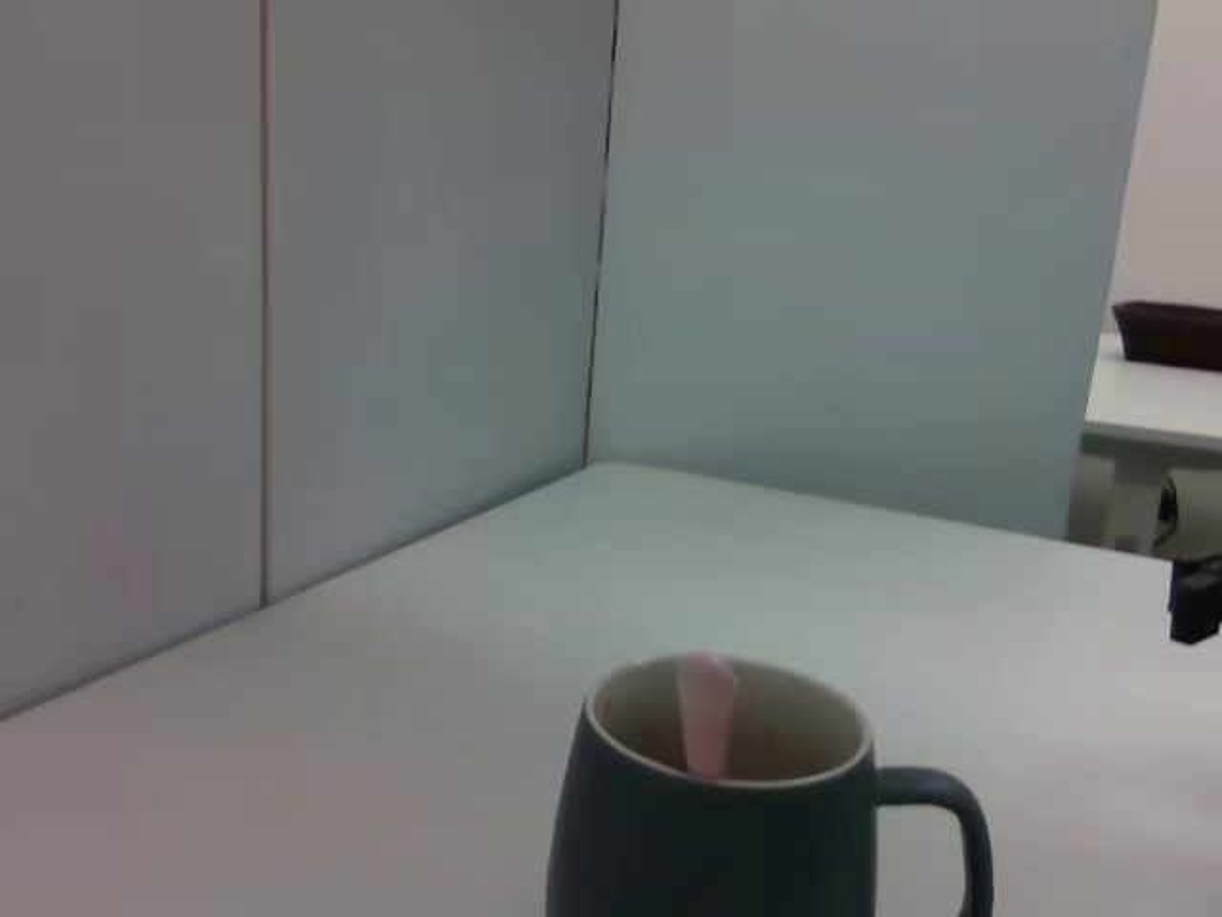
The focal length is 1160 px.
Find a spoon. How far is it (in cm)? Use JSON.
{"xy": [707, 711], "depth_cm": 35.3}
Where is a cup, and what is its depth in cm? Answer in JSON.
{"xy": [734, 810], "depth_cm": 28.5}
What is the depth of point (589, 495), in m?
0.855
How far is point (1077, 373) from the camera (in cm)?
86.5
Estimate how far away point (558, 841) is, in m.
0.324
